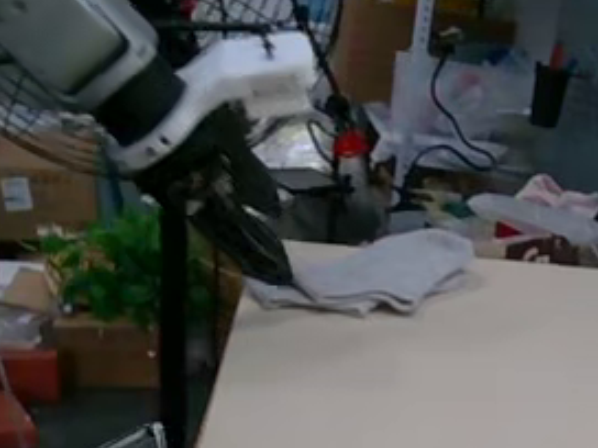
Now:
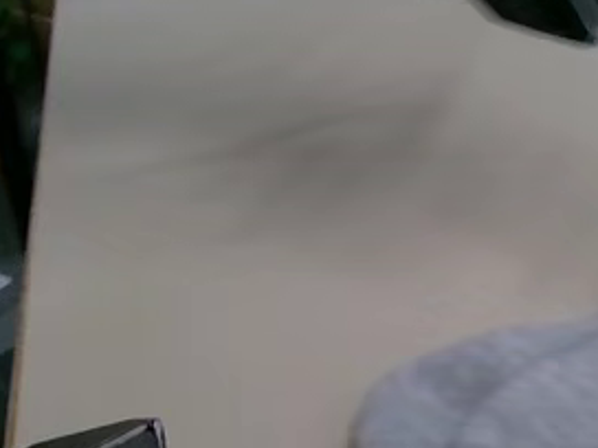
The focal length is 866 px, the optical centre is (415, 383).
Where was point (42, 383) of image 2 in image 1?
out of view
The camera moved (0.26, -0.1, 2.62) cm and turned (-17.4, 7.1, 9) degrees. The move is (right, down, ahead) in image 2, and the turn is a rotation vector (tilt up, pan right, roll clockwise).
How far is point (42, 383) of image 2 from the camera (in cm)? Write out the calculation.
In image 1: out of view, so can't triangulate
Depth ≈ 25.1 cm
